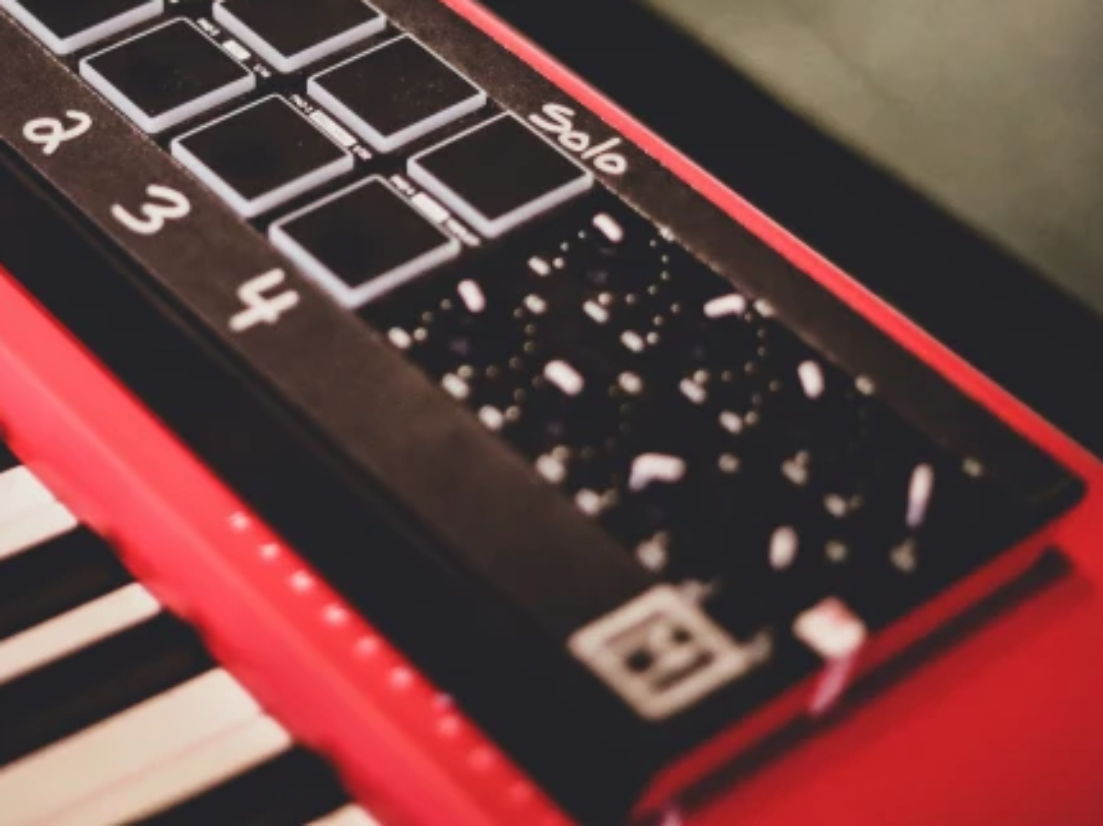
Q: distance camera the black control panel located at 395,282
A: I'd estimate 51.5 centimeters.
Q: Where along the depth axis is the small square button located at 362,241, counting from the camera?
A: Depth: 52.1 centimeters.
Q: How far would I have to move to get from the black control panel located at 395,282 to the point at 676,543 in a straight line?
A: Around 7.3 centimeters, point to point.
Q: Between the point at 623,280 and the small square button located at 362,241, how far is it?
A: Approximately 4.9 centimeters.
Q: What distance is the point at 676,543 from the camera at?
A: The point at 676,543 sits about 48.2 centimeters away.
